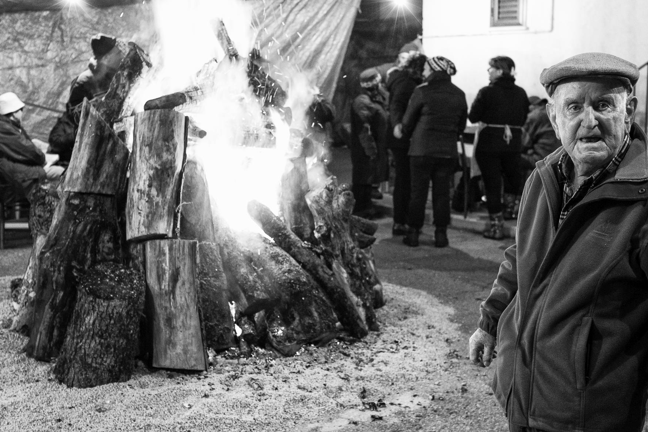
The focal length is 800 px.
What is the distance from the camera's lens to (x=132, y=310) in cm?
519

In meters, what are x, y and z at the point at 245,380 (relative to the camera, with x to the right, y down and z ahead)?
(-0.51, 1.06, 5.21)

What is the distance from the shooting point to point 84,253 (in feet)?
18.1

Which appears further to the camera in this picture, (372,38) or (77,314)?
(372,38)

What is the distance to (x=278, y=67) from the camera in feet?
39.5

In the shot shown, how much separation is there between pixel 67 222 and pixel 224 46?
81.1 inches

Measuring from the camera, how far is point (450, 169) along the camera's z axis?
33.1 ft

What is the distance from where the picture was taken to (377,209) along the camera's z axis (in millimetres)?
12642

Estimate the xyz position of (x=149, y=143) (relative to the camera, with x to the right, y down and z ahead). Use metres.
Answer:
(-1.22, -0.51, 5.59)

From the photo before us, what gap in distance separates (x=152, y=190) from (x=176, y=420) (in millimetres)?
1670

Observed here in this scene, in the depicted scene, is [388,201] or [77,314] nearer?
[77,314]

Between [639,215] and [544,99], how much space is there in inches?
403

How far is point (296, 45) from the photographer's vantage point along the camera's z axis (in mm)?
11941

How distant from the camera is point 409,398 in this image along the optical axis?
499cm

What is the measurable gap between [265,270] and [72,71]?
639 cm

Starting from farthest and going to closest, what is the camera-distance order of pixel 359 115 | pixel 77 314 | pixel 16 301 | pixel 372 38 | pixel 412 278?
1. pixel 372 38
2. pixel 359 115
3. pixel 412 278
4. pixel 16 301
5. pixel 77 314

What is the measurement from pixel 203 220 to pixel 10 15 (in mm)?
6481

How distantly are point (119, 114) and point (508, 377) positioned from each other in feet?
14.8

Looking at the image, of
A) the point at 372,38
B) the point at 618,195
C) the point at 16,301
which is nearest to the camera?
the point at 618,195

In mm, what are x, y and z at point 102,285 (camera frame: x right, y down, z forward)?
(-1445, 454, 5259)

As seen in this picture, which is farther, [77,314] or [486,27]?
[486,27]

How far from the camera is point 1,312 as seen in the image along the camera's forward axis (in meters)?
6.71

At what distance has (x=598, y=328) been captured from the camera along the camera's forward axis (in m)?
2.34
